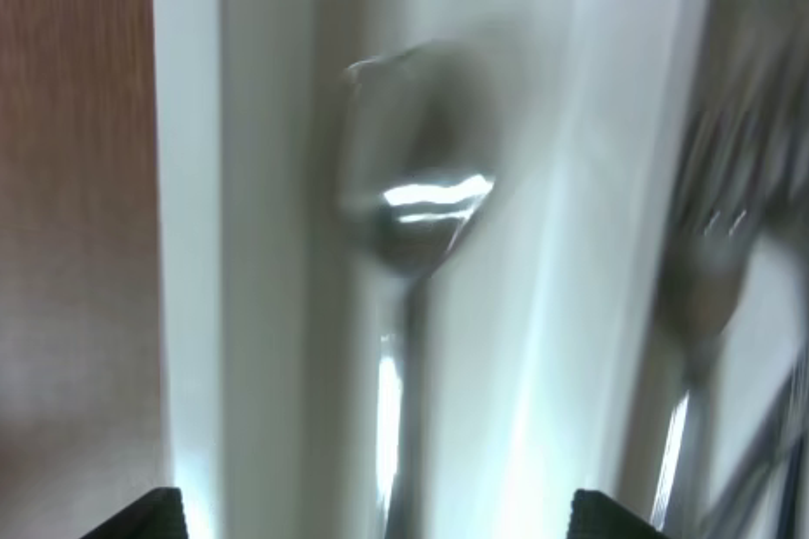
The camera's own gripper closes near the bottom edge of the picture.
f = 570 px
what sideways move puts the gripper in line with the spoon located at (416, 174)? No need to be exact. Reply in plain English.
Answer:
14mm right or so.
Along the line the hand is pointing, how far ahead of the fingertips does the spoon located at (416, 174) lie? No need to be exact. Reply in plain English.
Answer:
The spoon located at (416, 174): 104mm.
In the wrist cam view, is the spoon located at (416, 174) up or down from where the gripper points, and by how much? No need to be exact. Reply in plain English.
Answer:
Looks like 37mm up.
